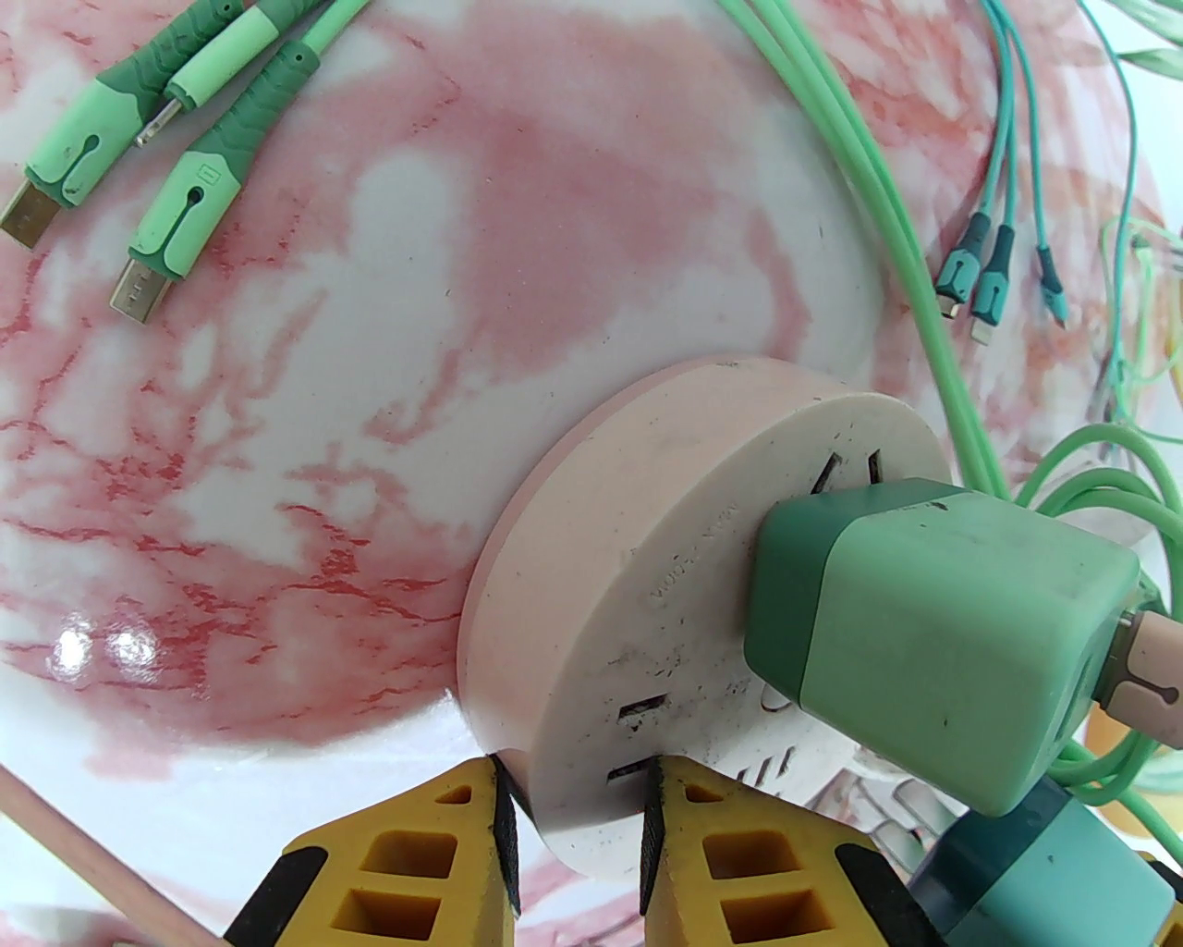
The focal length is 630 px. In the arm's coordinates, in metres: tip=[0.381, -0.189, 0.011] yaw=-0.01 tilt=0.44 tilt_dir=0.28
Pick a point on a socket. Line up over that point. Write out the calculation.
Socket: at (602, 656)
Going straight down, the gripper lands at: (542, 764)
Offset right in the picture ≈ 0.003 m
Offset up in the picture ≈ 0.029 m
Picture right, in the arm's axes = (cos(yaw), sin(yaw)) = (cos(-0.01), sin(-0.01)) = (1.000, -0.010)
Picture up, in the arm's axes = (-sin(yaw), cos(yaw)) = (0.010, 1.000)
Move = offset right * picture right + offset up * picture up = 0.003 * (1.000, -0.010) + 0.029 * (0.010, 1.000) = (0.003, 0.029) m
Target = tip + move = (0.381, -0.189) + (0.003, 0.029) = (0.384, -0.160) m
Length of the move = sqrt(0.003^2 + 0.029^2) = 0.029 m
Already lined up (within 0.02 m)? 0.029 >= 0.02, so no
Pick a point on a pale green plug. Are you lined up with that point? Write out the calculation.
Pale green plug: at (207, 178)
Going straight down, the gripper lands at: (542, 764)
Offset right in the picture ≈ -0.038 m
Offset up in the picture ≈ 0.086 m
Picture right, in the arm's axes = (cos(yaw), sin(yaw)) = (cos(-0.01), sin(-0.01)) = (1.000, -0.010)
Picture up, in the arm's axes = (-sin(yaw), cos(yaw)) = (0.010, 1.000)
Move = offset right * picture right + offset up * picture up = -0.038 * (1.000, -0.010) + 0.086 * (0.010, 1.000) = (-0.037, 0.086) m
Target = tip + move = (0.381, -0.189) + (-0.037, 0.086) = (0.344, -0.103) m
Length of the move = sqrt((-0.037)^2 + 0.086^2) = 0.094 m
Lined up (within 0.02 m)? 0.094 >= 0.02, so no
